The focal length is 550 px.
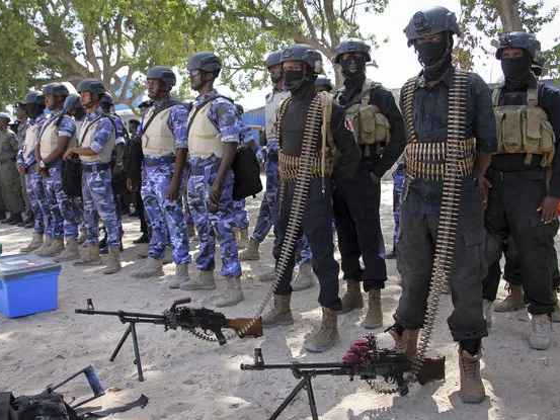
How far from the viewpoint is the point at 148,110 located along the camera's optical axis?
650 centimetres

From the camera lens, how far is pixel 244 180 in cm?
548

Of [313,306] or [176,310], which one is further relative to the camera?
[313,306]

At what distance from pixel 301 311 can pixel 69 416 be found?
8.20 feet

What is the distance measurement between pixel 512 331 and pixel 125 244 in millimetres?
6473

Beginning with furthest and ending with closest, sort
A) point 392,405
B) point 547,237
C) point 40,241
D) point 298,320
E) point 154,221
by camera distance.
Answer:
point 40,241, point 154,221, point 298,320, point 547,237, point 392,405

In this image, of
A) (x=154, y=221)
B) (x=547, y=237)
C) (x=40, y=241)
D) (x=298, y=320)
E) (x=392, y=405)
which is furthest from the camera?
(x=40, y=241)

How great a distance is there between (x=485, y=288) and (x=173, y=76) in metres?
4.00

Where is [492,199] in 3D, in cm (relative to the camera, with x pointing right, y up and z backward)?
(162, 8, -420)

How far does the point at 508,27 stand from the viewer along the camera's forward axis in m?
10.3

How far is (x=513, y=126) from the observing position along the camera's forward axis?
13.1ft

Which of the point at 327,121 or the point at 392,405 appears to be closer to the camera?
the point at 392,405

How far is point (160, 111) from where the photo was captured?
626 cm

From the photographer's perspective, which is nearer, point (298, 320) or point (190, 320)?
point (190, 320)

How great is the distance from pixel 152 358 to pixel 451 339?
2.37m

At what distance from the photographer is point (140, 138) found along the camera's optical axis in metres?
6.42

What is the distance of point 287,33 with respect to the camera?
46.3 ft

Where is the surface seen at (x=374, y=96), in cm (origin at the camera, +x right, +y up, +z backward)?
(81, 98, -476)

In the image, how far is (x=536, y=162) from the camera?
13.3 feet

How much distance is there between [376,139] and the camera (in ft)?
15.3

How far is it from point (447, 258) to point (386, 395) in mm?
985

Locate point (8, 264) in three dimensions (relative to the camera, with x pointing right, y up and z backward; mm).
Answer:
(-2802, -565, -5684)

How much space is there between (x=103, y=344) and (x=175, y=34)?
12.2m
